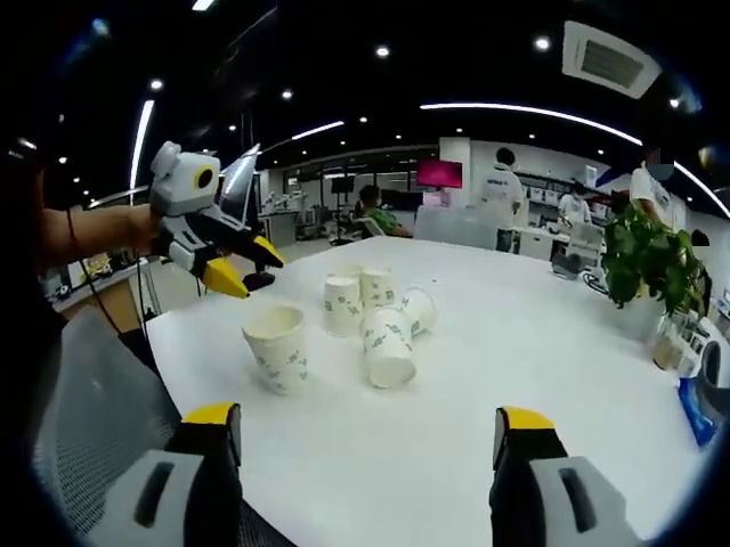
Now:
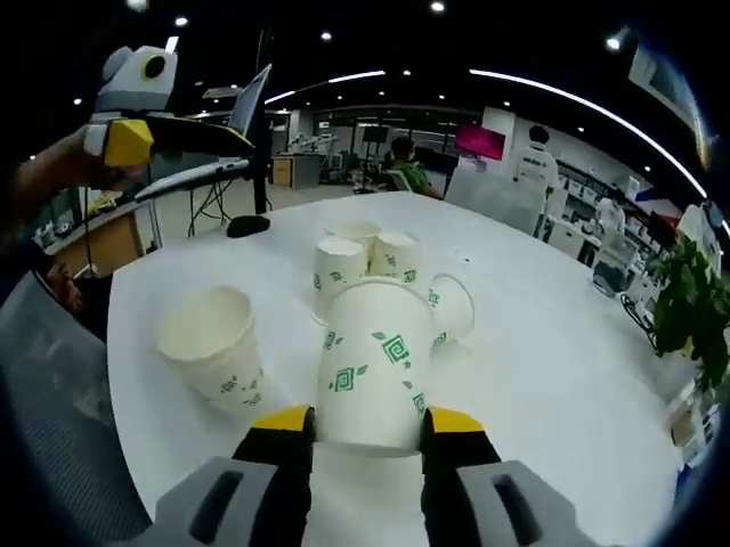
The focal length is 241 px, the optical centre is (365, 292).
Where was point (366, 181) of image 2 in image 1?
[340, 231]
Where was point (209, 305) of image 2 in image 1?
[271, 318]
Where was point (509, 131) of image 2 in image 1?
[466, 157]
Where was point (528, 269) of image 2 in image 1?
[489, 276]
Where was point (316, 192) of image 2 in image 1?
[294, 248]
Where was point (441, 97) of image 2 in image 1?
[398, 137]
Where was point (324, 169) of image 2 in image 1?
[299, 225]
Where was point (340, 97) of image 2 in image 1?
[304, 152]
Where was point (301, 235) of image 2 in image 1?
[302, 283]
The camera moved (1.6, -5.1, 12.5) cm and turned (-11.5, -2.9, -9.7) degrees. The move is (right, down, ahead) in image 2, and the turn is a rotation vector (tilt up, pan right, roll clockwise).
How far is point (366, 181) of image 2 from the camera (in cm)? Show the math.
Same point in image 1: (340, 231)
Lens distortion: too large to triangulate
Depth ≈ 459.9 cm
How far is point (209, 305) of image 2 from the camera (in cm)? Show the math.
Same point in image 1: (271, 318)
Lens distortion: too large to triangulate
Depth ≈ 14.8 cm
